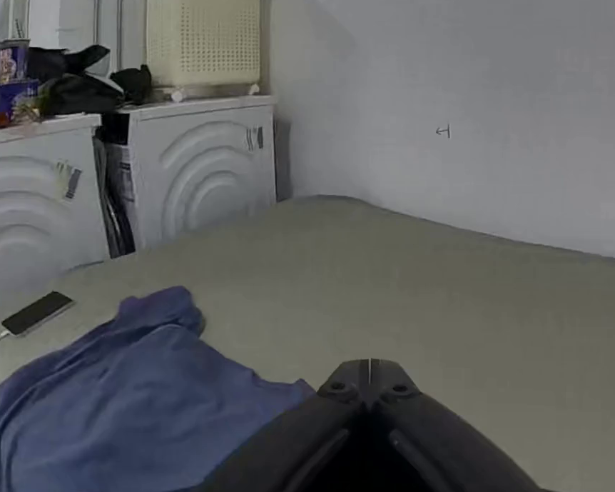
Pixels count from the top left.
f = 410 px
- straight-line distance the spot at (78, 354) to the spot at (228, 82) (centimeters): 107.1
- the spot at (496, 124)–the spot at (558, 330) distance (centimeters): 63.7
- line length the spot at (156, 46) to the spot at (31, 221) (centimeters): 76.2
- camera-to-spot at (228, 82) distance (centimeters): 134.4
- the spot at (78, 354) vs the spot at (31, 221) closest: spot at (78, 354)
